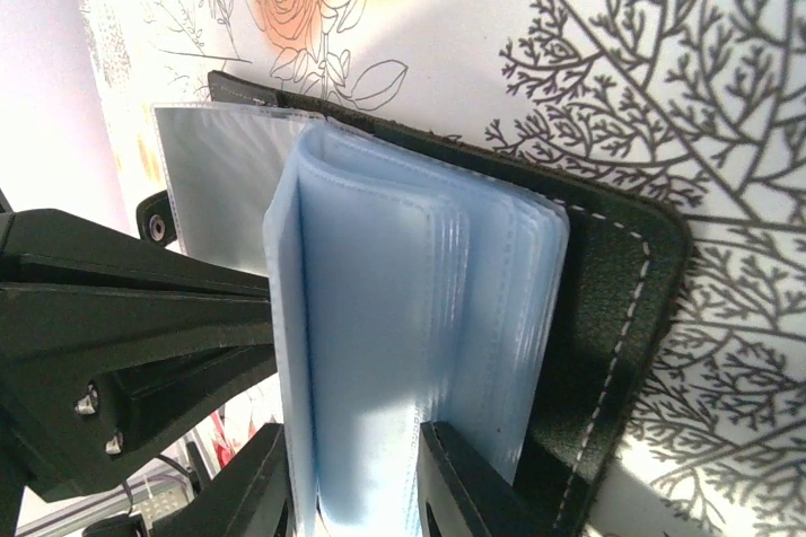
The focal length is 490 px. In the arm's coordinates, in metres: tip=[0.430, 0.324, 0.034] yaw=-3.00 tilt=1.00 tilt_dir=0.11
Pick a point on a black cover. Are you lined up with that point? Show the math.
Black cover: at (628, 248)
Going straight down, the gripper lands at: (382, 438)
Gap right in the picture ~ 0.031 m
Gap up in the picture ~ 0.047 m
Picture right, in the arm's axes = (cos(yaw), sin(yaw)) = (cos(-3.00), sin(-3.00)) = (-0.990, -0.141)
Picture up, in the arm's axes = (-sin(yaw), cos(yaw)) = (0.141, -0.990)
Move = gap right * picture right + gap up * picture up = 0.031 * (-0.990, -0.141) + 0.047 * (0.141, -0.990) = (-0.024, -0.051) m
Goal = tip + move = (0.430, 0.324) + (-0.024, -0.051) = (0.406, 0.273) m
Distance to move = sqrt((-0.024)**2 + (-0.051)**2) = 0.056 m
Lined up (within 0.02 m)? 0.056 >= 0.02, so no
